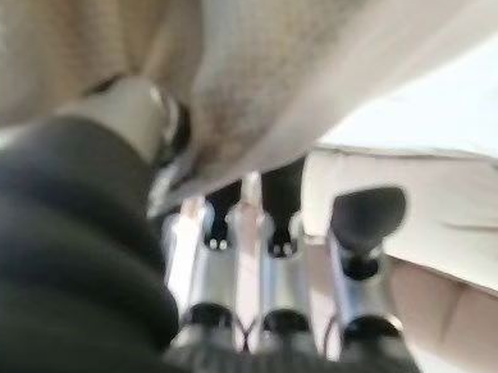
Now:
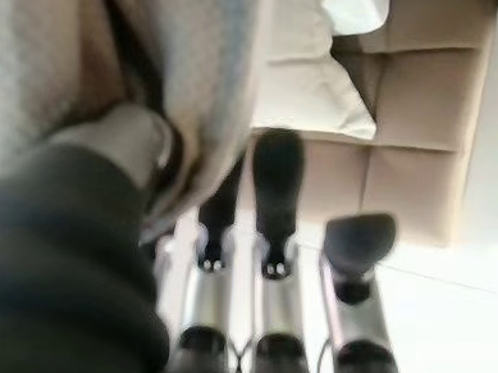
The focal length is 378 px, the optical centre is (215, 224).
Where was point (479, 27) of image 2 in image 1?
out of view
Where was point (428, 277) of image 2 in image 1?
out of view
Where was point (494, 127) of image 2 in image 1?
out of view
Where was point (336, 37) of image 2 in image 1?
out of view
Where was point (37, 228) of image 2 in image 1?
on the gripper
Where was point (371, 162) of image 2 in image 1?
out of view
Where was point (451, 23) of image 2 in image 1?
out of view
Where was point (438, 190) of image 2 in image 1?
out of view
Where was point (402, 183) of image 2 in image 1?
out of view
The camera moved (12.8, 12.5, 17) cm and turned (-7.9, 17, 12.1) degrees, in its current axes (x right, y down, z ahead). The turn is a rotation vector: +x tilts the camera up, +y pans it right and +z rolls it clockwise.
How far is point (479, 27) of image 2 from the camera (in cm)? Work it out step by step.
Match in image 1: out of view, so can't triangulate
Estimated depth ≈ 70.5 cm
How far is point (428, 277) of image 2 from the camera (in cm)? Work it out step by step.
Match in image 1: out of view, so can't triangulate
Estimated depth ≈ 90.2 cm
